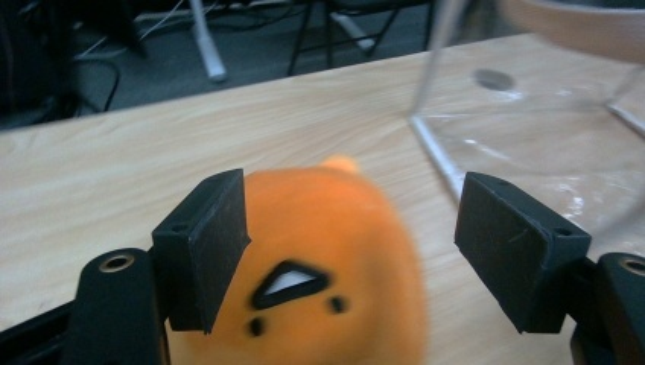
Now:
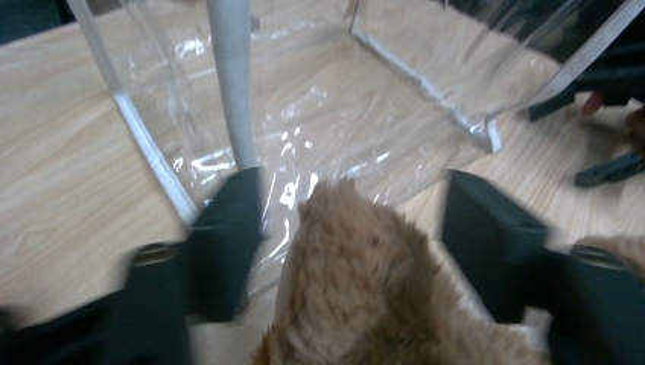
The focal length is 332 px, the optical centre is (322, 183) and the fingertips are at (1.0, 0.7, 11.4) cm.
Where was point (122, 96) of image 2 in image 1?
[418, 118]
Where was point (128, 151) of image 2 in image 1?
[421, 158]
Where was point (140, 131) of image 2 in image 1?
[435, 146]
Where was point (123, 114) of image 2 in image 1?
[419, 131]
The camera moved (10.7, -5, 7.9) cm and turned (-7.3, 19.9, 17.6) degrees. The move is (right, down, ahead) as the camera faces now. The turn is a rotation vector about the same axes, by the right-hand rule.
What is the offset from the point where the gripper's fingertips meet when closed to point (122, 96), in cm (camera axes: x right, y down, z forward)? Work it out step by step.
Match in image 1: (418, 118)
Lens distortion: small
Without the rotation = (418, 118) rotated by (7.3, -19.9, -17.6) degrees = (272, 67)
Parallax in x = 272 - 122 = 150 px
Pixels from centre = 272 - 322 = -50 px
Depth = (focal length · move right - pixels from centre · move ahead) / parallax = (332 · 10.7 - (-50) · 7.9) / 150 = (3552.4 - (-395)) / 150 = 3947.4 / 150 = 26.3 cm
Right of the camera ≈ -16.0 cm
Down from the camera ≈ -6.9 cm
Offset = (right, down, depth) - fingertips = (-16.0, -6.9, 26.3) - (1.0, 0.7, 11.4) = (-17.0, -7.6, 14.9) cm
Would the fingertips close on that exact spot? no
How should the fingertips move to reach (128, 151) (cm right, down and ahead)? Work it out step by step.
Match in image 1: (421, 158)
Lens distortion: small
Without the rotation = (421, 158) rotated by (7.3, -19.9, -17.6) degrees = (287, 106)
Parallax in x = 287 - 128 = 159 px
Pixels from centre = 287 - 322 = -35 px
Depth = (focal length · move right - pixels from centre · move ahead) / parallax = (332 · 10.7 - (-35) · 7.9) / 159 = (3552.4 - (-276.5)) / 159 = 3828.9 / 159 = 24.1 cm
Right of the camera = (x - centre x) · depth / focal length = (128 - 322) · 24.1 / 332 = -14.1 cm
Down from the camera = (y - centre y) · depth / focal length = (151 - 183) · 24.1 / 332 = -2.3 cm
Offset = (right, down, depth) - fingertips = (-14.1, -2.3, 24.1) - (1.0, 0.7, 11.4) = (-15.1, -3.0, 12.7) cm
Would the fingertips close on that exact spot? no
